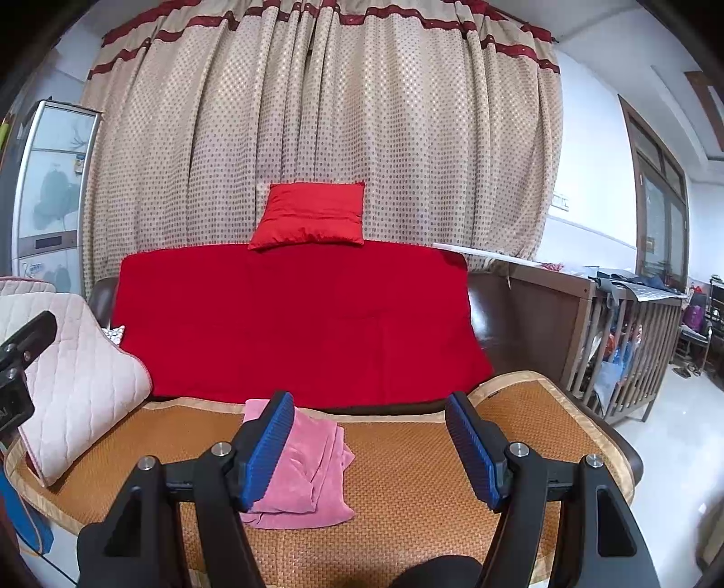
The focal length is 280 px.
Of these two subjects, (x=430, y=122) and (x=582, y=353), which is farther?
(x=430, y=122)

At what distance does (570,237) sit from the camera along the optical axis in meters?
1.31

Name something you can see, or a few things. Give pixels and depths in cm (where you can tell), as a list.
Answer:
- red blanket (293, 321): 85.3 cm
- wooden crib (625, 343)
- quilted pale cushion (76, 384)
- red cushion (312, 214): 97.6 cm

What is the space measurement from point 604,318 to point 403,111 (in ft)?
3.90

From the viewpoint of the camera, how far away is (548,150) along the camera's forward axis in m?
1.08

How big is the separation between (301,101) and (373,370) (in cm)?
120.8

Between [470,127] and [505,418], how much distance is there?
4.173 ft

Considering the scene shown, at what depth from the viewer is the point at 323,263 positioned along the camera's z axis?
902mm

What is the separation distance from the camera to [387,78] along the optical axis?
38.12 inches

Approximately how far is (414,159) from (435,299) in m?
0.64

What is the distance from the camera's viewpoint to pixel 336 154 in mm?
1100

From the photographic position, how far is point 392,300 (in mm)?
901

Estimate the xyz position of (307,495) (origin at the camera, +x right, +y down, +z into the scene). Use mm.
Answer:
(-102, 312, 406)

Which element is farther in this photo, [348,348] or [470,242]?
[470,242]

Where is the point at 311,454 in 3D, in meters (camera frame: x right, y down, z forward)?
(-0.111, 0.282, 0.513)

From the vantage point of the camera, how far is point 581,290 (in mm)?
710

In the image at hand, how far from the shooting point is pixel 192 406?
0.68 metres
